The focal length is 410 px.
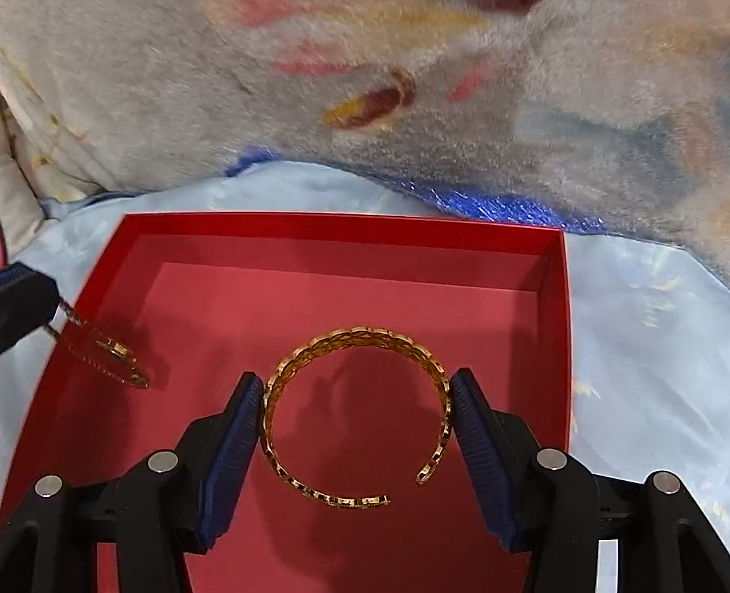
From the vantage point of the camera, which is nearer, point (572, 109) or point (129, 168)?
point (572, 109)

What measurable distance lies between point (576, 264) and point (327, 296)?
128 millimetres

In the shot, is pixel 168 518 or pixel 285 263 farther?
pixel 285 263

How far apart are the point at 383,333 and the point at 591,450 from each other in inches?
4.24

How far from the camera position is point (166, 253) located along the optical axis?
0.24 meters

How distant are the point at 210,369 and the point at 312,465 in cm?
7.8

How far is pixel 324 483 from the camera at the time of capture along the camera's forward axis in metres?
0.17

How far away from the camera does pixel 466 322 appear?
194 mm

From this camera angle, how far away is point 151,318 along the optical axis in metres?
0.23

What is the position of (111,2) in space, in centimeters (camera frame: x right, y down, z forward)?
(-13.4, -15.4, 14.3)

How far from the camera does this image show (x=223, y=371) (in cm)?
20.5

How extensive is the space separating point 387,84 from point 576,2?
87 mm

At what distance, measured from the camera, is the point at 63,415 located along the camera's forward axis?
0.18 meters

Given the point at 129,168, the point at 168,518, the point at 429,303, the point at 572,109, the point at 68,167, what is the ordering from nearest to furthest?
1. the point at 168,518
2. the point at 572,109
3. the point at 429,303
4. the point at 129,168
5. the point at 68,167

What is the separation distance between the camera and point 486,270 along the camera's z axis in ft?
0.62

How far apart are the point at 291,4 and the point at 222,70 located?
2.60 inches

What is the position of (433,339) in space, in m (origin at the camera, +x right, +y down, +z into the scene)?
(0.032, 0.021, 0.193)

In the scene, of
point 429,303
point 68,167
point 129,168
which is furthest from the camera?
point 68,167

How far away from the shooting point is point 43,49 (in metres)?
0.18

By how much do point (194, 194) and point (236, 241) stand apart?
8.2 cm

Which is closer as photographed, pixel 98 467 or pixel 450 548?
pixel 450 548

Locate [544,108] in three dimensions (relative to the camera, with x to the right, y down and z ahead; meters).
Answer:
(0.072, -0.074, 0.141)

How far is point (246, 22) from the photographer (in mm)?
145
